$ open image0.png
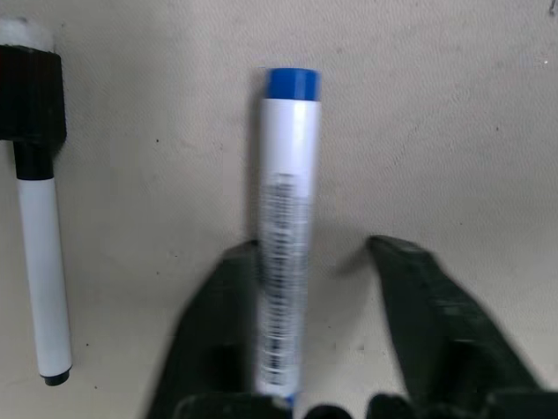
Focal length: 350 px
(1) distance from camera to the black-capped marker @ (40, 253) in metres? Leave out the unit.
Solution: 0.110
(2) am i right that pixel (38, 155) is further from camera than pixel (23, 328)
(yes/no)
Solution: No.
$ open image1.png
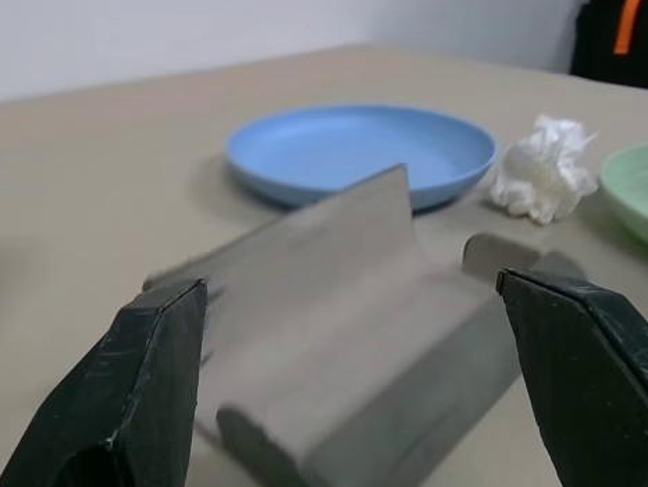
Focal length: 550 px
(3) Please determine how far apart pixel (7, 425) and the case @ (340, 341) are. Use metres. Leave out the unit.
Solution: 0.131
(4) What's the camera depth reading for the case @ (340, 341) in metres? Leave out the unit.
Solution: 0.234
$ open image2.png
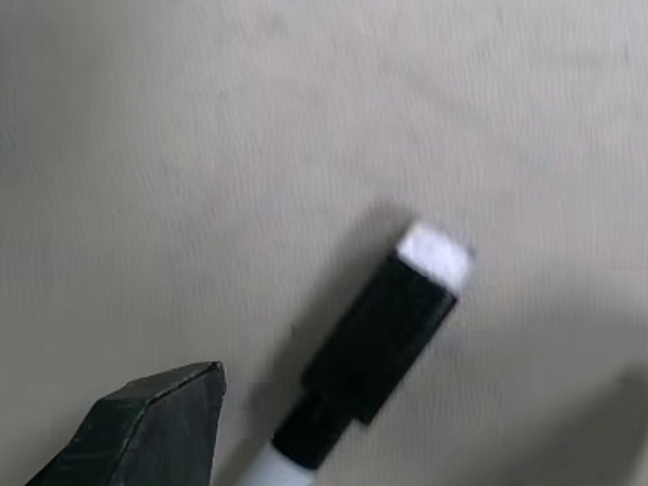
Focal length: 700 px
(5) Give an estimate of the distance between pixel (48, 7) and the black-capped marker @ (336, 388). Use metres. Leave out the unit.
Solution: 0.070
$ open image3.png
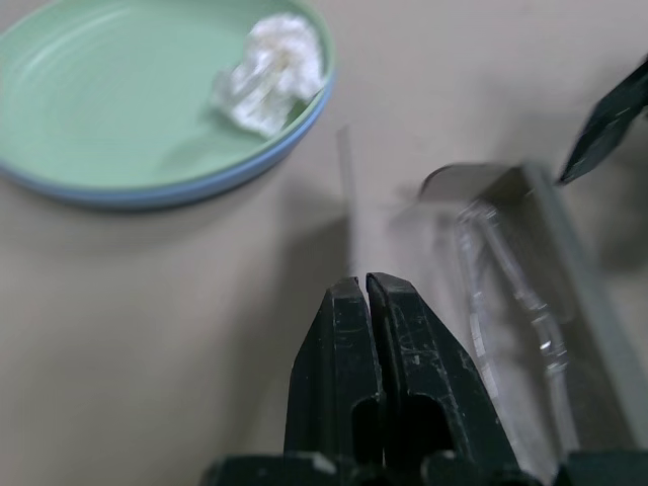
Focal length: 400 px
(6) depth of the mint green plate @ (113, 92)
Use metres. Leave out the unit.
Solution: 0.237
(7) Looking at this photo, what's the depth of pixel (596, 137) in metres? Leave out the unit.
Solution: 0.169
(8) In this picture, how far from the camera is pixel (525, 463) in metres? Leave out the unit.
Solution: 0.123
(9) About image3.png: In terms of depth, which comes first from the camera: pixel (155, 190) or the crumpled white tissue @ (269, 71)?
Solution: pixel (155, 190)
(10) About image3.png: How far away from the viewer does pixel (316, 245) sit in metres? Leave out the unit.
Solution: 0.188
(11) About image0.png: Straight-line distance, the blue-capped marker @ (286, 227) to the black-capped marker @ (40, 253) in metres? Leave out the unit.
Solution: 0.080
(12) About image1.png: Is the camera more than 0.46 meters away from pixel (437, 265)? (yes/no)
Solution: No.
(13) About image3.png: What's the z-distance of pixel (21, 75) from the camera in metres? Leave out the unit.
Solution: 0.222
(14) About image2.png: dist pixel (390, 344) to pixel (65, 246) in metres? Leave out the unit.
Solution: 0.050
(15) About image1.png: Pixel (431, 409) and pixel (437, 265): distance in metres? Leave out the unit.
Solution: 0.130
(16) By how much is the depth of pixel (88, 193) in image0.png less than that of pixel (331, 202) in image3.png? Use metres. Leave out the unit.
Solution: 0.093
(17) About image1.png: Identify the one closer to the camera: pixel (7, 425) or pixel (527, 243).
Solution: pixel (7, 425)
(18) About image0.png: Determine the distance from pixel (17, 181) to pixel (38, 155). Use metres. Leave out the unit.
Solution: 0.015
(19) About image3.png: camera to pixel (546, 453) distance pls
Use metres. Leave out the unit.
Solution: 0.124
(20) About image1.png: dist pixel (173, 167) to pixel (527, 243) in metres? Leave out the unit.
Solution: 0.256
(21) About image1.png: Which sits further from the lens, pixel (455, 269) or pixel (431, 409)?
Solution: pixel (455, 269)
